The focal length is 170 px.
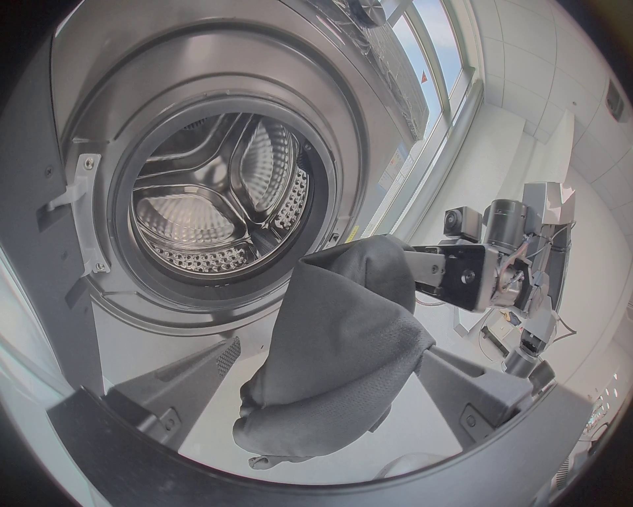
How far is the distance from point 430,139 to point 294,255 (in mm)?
2155

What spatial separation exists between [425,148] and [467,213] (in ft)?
6.867

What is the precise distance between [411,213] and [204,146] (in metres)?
2.117

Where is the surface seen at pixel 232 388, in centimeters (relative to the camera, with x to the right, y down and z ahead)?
(-24.2, 39.4, 38.4)

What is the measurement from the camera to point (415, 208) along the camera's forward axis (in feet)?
6.063

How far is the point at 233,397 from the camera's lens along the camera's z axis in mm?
364

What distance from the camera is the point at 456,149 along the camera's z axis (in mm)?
1485

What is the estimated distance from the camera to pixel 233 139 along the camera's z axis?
0.355 meters

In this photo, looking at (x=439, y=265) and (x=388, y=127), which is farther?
(x=388, y=127)

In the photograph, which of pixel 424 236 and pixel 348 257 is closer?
pixel 348 257

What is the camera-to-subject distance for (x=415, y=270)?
0.412 feet

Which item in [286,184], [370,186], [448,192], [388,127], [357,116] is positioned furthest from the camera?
[448,192]

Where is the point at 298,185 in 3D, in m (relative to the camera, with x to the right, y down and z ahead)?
(-0.056, -0.219, 0.529)

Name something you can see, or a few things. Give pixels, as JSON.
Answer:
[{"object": "hanging garment", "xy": [343, 329]}]

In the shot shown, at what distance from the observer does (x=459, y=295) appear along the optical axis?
105 millimetres

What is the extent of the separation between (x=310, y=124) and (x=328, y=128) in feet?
0.109

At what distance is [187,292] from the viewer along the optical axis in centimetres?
23.1

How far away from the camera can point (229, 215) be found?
0.494m
